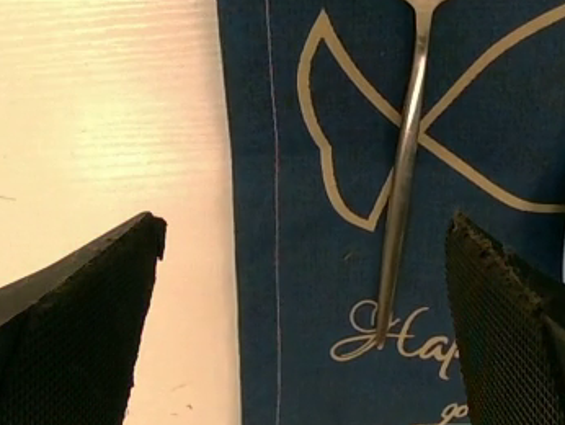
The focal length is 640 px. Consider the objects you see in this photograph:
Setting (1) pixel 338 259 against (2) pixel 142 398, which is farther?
(2) pixel 142 398

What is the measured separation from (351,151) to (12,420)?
186 millimetres

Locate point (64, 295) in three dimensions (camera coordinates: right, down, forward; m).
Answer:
(-0.033, 0.012, 0.101)

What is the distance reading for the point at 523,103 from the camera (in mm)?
240

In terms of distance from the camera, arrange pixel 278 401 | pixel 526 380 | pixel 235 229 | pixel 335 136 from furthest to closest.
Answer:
pixel 278 401 > pixel 235 229 > pixel 335 136 > pixel 526 380

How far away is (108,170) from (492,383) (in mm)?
195

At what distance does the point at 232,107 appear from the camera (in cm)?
24.2

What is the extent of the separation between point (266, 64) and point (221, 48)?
0.02 m

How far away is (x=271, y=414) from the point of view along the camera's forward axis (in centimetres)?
33.7

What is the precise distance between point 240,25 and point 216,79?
0.03 m

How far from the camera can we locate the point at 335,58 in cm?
23.1

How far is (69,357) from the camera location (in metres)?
0.10

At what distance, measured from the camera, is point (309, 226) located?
27.3 centimetres

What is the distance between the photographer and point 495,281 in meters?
0.10

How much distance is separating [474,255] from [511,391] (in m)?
0.03

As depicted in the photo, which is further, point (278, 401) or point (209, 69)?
point (278, 401)

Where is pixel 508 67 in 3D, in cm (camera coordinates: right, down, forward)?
(8.5, -5.4, 23.3)

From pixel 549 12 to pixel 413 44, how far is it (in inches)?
1.99

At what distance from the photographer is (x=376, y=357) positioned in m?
0.32

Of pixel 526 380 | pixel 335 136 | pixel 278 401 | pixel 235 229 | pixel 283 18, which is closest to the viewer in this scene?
pixel 526 380

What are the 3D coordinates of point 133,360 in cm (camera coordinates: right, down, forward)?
(-2.9, 2.9, 13.0)

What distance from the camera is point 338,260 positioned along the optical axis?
28.5 centimetres

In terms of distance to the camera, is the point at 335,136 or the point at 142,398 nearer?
the point at 335,136
